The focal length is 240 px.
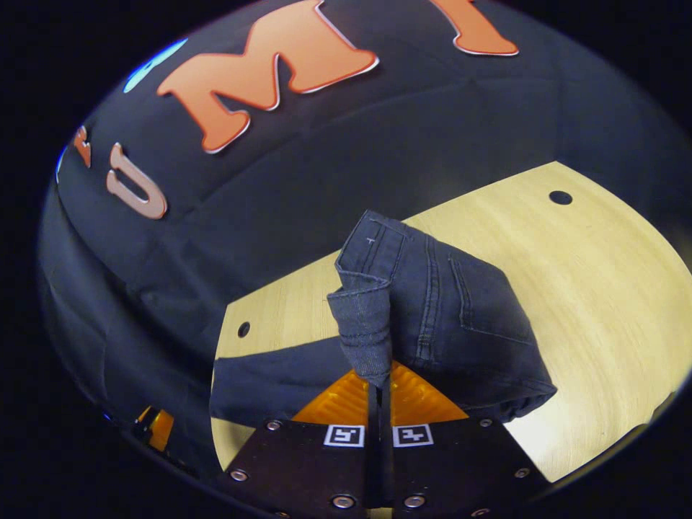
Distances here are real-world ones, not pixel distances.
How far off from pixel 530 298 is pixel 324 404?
224mm

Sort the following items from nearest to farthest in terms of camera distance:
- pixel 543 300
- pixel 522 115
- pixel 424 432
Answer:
pixel 424 432 → pixel 543 300 → pixel 522 115

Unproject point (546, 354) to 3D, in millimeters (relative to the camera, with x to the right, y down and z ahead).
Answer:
(179, 99, 133)

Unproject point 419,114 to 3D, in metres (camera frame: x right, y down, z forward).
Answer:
(0.128, -0.312, 0.340)

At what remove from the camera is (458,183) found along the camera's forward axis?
43.5 cm

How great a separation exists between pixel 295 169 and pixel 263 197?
0.096 metres

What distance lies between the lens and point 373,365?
0.343ft

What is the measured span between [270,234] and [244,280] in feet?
0.618

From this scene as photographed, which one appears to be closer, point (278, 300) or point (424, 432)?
point (424, 432)

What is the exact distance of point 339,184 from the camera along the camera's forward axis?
454 millimetres

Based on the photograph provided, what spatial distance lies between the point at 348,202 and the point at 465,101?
35.3cm

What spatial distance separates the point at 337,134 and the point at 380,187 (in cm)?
15.4

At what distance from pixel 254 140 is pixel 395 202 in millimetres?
329

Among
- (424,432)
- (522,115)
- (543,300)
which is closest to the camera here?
(424,432)

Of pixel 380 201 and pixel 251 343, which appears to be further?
pixel 380 201

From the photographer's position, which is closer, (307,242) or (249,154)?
(249,154)

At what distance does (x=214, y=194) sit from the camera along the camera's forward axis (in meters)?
0.441

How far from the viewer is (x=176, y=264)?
1.783 ft

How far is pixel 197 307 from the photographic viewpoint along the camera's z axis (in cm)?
62.6

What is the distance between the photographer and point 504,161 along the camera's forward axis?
1.285ft

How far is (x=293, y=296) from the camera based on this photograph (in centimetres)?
38.6

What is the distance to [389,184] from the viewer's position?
17.69 inches

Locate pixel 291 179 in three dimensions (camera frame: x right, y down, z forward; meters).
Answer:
(-0.115, -0.184, 0.441)
